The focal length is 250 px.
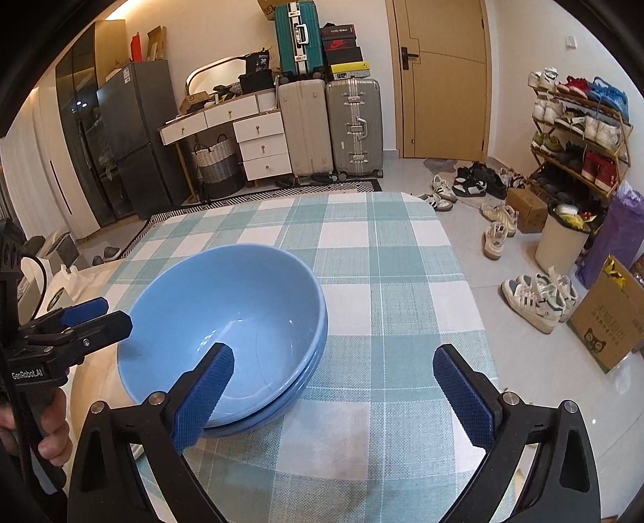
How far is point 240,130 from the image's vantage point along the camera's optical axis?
5.140 feet

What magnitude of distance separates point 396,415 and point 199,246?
0.473 meters

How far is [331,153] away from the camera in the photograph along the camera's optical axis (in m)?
1.727

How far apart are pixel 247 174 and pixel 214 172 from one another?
0.309 meters

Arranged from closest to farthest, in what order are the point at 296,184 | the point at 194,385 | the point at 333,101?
the point at 194,385 < the point at 333,101 < the point at 296,184

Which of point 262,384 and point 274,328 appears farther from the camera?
point 274,328

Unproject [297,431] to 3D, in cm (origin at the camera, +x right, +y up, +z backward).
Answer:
(-3.5, -14.8, -20.2)

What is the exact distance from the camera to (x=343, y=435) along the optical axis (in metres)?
0.196

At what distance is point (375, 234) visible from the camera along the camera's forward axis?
0.421 meters

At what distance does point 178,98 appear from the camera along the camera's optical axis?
63.47 inches

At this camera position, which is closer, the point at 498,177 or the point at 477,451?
the point at 477,451

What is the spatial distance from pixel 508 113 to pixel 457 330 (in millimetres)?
2778

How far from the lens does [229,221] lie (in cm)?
52.7

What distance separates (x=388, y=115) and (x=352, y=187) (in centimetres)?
98.1

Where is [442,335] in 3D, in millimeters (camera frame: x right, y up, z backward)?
(127, -67, -263)

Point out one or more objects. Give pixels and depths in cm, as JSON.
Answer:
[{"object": "stacked blue bowls", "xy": [226, 321], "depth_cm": 26.6}]

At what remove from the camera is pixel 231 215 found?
0.544 m

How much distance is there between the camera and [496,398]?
0.062m
